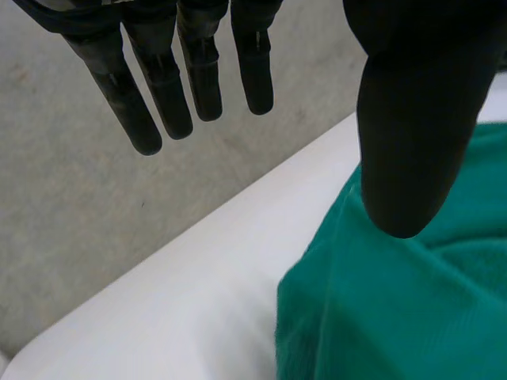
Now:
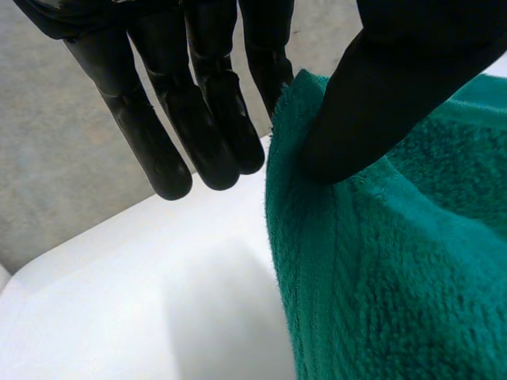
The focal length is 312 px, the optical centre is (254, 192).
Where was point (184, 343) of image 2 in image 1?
out of view
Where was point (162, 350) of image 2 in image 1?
out of view
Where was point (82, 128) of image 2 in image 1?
[69, 210]
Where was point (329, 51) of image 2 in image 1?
[291, 106]
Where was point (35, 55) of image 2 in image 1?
[21, 152]
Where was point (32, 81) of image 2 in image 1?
[19, 176]
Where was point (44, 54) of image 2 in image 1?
[29, 150]
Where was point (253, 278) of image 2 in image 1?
[219, 347]
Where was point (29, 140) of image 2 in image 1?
[20, 228]
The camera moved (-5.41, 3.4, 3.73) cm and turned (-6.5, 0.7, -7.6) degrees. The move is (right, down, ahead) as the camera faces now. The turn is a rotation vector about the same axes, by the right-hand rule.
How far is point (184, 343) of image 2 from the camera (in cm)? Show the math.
Match in image 1: out of view, so can't triangulate
Depth by eye ≈ 24.3 cm
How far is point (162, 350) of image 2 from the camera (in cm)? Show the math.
Match in image 1: out of view, so can't triangulate
Depth by eye ≈ 24.6 cm
